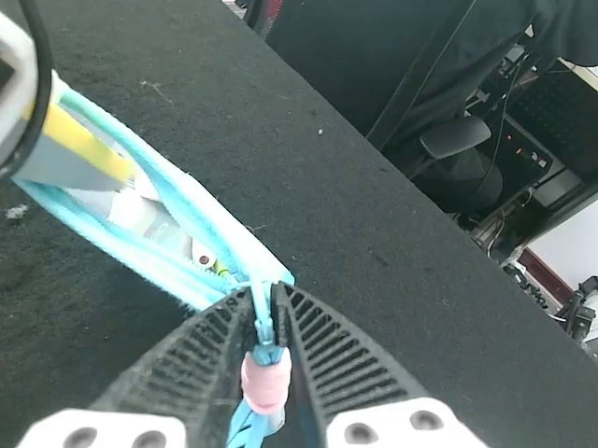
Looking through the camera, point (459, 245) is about 441 mm away.
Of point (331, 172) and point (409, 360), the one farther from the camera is point (331, 172).
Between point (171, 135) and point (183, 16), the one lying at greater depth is point (183, 16).
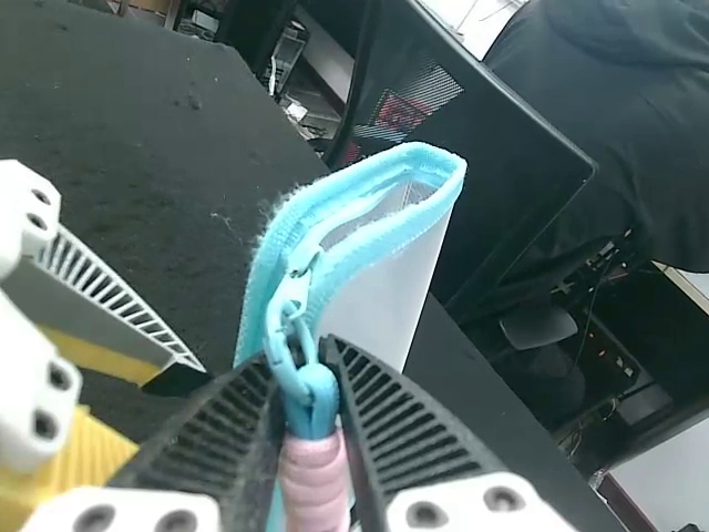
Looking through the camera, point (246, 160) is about 487 mm away.
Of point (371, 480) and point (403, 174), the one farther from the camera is point (403, 174).
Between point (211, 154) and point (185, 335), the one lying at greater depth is point (211, 154).
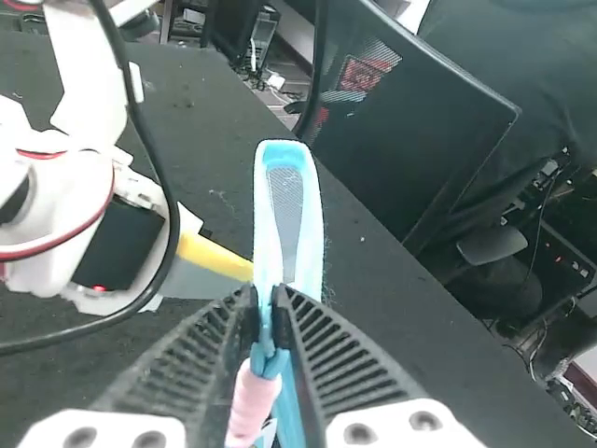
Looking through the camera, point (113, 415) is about 73 mm away.
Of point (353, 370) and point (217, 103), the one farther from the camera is point (217, 103).
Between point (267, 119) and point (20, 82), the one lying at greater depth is point (267, 119).
